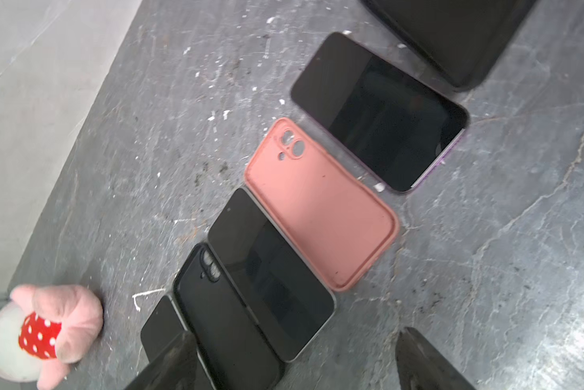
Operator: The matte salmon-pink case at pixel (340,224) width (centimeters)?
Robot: The matte salmon-pink case at pixel (340,224): about 7.7 centimeters.
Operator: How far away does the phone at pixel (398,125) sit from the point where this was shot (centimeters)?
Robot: 21.1 centimeters or so.
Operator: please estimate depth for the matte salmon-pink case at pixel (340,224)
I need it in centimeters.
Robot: I'd estimate 22.1 centimeters.
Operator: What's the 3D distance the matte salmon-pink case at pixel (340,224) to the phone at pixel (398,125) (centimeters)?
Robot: Around 8.7 centimeters.
